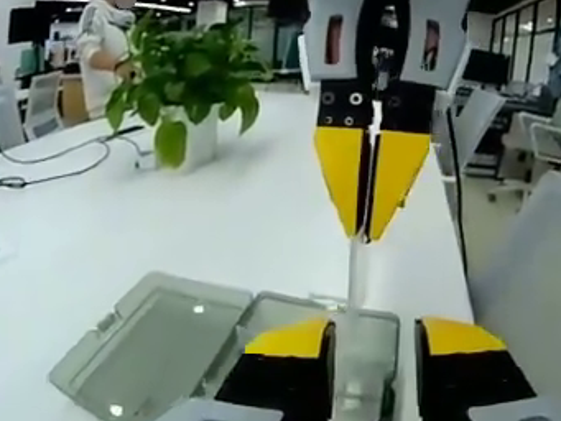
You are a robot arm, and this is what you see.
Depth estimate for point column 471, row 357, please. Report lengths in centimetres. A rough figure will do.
Its depth is about 7 centimetres.

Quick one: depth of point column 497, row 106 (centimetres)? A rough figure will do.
About 110 centimetres.

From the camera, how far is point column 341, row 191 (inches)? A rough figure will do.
That's 6 inches.

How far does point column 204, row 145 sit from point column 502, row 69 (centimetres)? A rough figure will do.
Looks like 355 centimetres.

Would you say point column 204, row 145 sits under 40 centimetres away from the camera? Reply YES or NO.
NO.

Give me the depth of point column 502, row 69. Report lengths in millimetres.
It's 2883 millimetres away.

